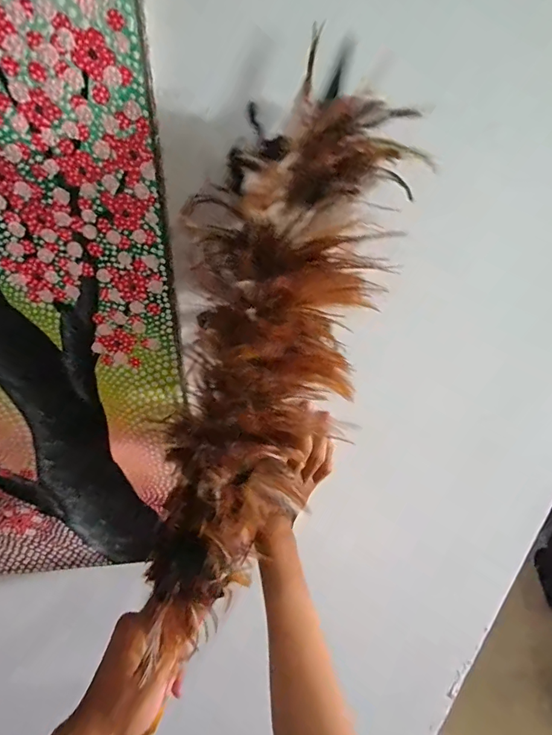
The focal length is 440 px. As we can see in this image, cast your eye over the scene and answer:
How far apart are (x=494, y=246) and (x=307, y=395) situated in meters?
0.582

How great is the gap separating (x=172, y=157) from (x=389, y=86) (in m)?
0.651

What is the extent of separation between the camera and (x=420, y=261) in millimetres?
838

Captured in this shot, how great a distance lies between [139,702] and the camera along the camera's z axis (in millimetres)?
375

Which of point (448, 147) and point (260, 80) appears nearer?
point (260, 80)

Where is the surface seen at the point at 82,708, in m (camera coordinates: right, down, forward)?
(-0.176, 0.310, 0.391)

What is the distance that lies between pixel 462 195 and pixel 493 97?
0.159 meters

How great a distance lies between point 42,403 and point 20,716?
0.600 meters

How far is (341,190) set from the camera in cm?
32.6

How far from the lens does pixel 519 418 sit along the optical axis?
66.1cm

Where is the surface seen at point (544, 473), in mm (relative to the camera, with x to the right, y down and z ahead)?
(383, 151, 630)

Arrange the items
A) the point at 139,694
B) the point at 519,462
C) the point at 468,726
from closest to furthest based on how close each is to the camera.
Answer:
1. the point at 139,694
2. the point at 519,462
3. the point at 468,726

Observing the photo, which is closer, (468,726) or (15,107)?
(15,107)

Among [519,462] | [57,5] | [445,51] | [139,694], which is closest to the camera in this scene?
[57,5]

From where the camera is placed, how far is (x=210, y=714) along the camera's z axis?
4.031 feet

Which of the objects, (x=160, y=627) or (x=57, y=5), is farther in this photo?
(x=160, y=627)

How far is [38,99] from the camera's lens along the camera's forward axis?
0.306m

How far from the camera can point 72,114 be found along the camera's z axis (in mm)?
312

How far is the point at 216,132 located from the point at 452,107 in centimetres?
63.9

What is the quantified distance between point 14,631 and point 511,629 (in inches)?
71.61

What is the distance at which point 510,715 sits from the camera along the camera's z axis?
1626 mm

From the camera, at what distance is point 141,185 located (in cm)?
33.9

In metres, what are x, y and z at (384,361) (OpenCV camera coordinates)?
(0.210, -0.011, 0.854)
